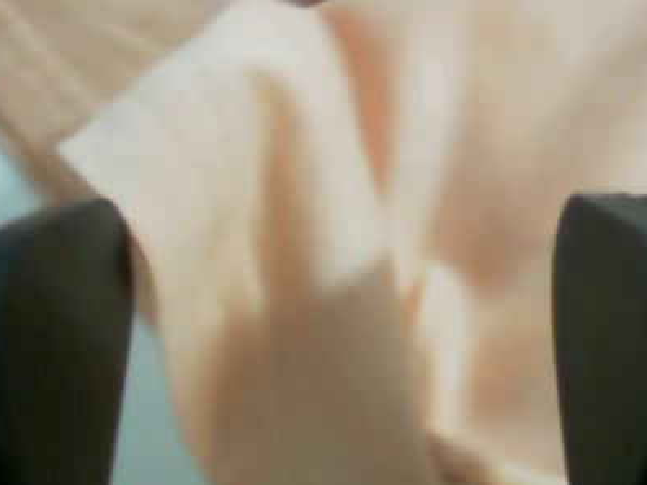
What's the distance from my viewpoint to pixel (425, 226) (centimetres)? Round it.
Answer:
About 19 cm from the camera.
between pixel (67, 173) and pixel (472, 201) which is further from camera
Answer:
Pixel (67, 173) is further.
please estimate depth for pixel (588, 106)
I need it in centimetres. Round it.
Answer:
Roughly 19 cm from the viewpoint.
